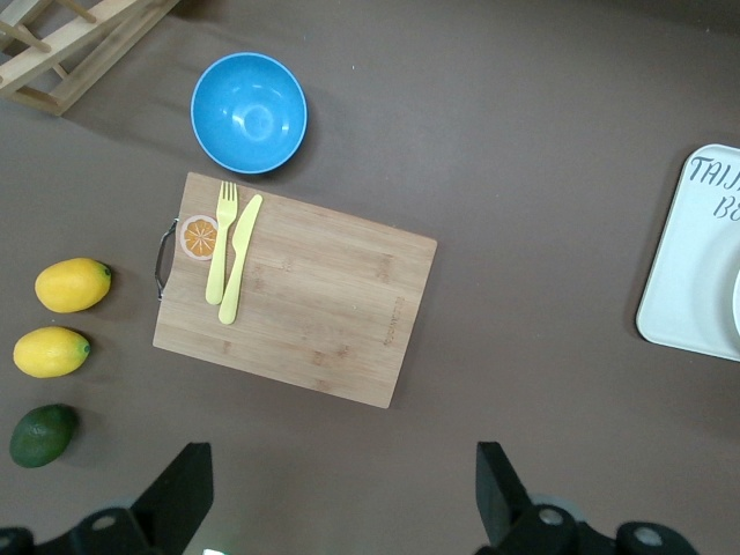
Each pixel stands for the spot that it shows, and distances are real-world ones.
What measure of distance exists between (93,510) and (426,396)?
0.513 meters

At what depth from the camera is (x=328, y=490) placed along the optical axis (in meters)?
0.640

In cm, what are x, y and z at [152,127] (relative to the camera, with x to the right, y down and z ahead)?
(-28.4, -19.8, 56.9)

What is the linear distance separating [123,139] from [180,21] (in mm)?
164

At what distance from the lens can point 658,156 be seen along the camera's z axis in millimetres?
574

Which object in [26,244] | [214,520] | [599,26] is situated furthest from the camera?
[214,520]

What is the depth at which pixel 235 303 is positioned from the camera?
0.583 m

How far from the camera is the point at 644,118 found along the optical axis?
0.568 metres

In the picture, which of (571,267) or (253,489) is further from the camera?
(253,489)

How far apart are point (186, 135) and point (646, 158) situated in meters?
0.594

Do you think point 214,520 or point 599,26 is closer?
point 599,26

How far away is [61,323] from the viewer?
1.986ft

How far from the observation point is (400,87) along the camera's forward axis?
562mm

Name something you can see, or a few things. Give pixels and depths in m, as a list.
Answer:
- dark green fruit (45, 434): 0.578 m

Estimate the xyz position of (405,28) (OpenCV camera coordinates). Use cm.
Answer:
(3.9, -31.5, 55.2)

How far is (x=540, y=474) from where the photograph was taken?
2.083ft

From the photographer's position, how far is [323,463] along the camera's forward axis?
0.634 metres

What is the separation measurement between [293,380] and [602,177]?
0.488m
